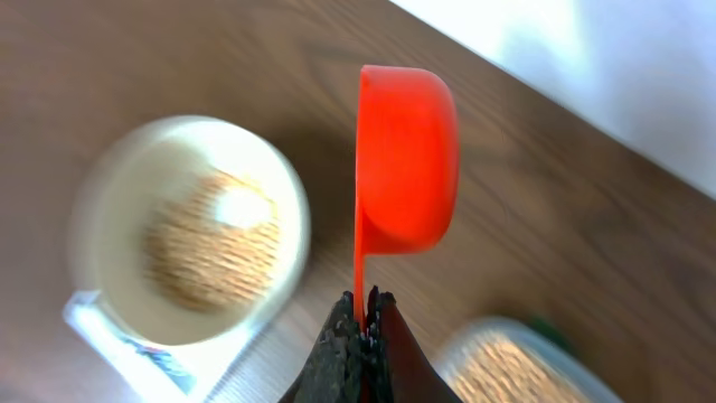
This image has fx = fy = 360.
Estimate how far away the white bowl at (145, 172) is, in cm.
27.6
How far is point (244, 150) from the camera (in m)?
0.29
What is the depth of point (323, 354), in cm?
7.2
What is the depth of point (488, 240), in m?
0.35
